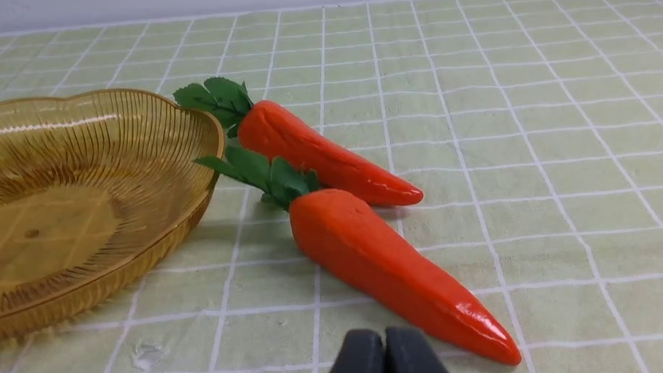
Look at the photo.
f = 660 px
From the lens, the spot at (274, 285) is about 0.36m away.
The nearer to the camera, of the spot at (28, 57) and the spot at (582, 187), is the spot at (582, 187).
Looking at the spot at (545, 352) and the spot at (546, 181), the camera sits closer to the spot at (545, 352).
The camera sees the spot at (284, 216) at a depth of 0.42m.
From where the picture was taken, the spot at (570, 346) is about 0.30m away.
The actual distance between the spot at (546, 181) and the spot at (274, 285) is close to 0.19m.
